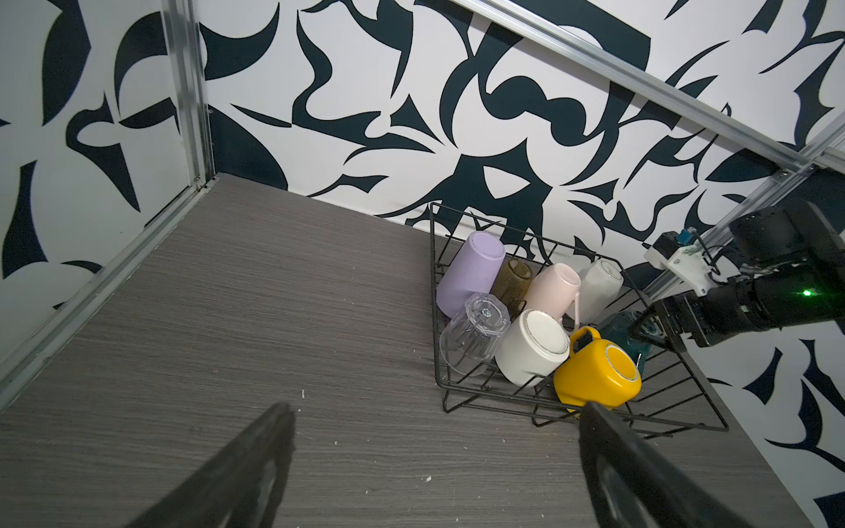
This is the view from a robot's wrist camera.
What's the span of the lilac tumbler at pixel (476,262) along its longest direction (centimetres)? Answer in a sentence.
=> The longest measurement of the lilac tumbler at pixel (476,262) is around 14 centimetres.
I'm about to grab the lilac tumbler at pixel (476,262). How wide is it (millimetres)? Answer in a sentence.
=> Side to side, the width of the lilac tumbler at pixel (476,262) is about 70 millimetres.
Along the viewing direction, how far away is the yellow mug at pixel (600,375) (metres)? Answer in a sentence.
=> The distance from the camera to the yellow mug at pixel (600,375) is 0.43 metres.
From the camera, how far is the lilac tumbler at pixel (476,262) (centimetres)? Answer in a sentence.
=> The lilac tumbler at pixel (476,262) has a depth from the camera of 43 centimetres.
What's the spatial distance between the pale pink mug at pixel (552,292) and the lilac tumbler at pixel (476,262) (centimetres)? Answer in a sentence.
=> Between the pale pink mug at pixel (552,292) and the lilac tumbler at pixel (476,262), the distance is 17 centimetres.
